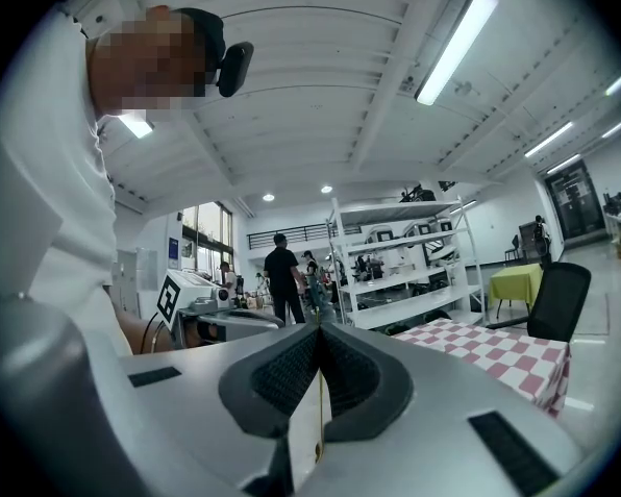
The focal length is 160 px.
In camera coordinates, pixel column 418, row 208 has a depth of 182.2 centimeters.
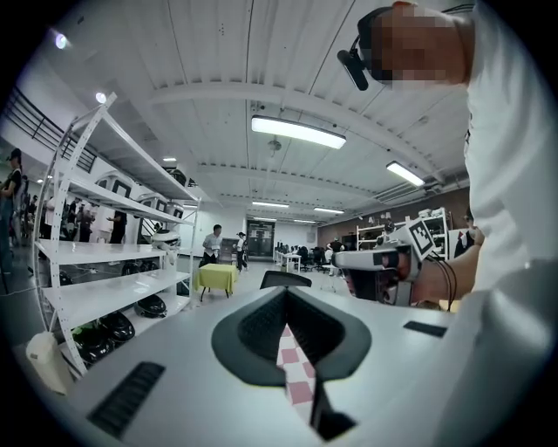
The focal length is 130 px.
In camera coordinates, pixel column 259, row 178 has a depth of 299.0 centimeters.
